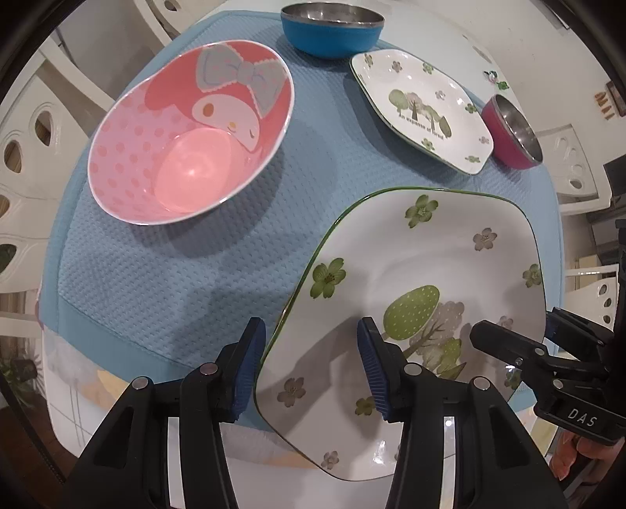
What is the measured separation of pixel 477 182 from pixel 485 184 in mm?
21

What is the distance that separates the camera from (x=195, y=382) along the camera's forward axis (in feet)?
0.221

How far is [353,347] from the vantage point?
0.128 m

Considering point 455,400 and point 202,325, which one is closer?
point 455,400

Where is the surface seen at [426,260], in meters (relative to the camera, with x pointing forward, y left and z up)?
(0.139, -0.073, 0.001)

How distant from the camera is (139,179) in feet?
0.475

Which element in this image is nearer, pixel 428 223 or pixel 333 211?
pixel 428 223

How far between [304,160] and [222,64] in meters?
0.111

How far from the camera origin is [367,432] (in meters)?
0.125

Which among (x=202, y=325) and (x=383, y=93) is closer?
(x=202, y=325)

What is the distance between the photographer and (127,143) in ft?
0.411

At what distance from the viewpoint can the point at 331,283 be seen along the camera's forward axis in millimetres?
122

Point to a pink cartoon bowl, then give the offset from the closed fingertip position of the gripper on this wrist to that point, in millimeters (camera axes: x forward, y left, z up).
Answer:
(187, 137), offset (42, 107, 145)

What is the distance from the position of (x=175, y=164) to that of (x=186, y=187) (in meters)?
0.027

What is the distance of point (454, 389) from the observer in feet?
0.224

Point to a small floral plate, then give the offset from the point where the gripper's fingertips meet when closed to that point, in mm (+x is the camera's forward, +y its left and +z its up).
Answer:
(423,109), offset (105, -144, 227)

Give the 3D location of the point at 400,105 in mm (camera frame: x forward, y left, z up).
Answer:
(227, -108, 184)

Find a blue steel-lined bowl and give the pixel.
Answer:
(333, 29)

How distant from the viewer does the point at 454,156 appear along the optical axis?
0.705 ft

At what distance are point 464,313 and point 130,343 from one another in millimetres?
251
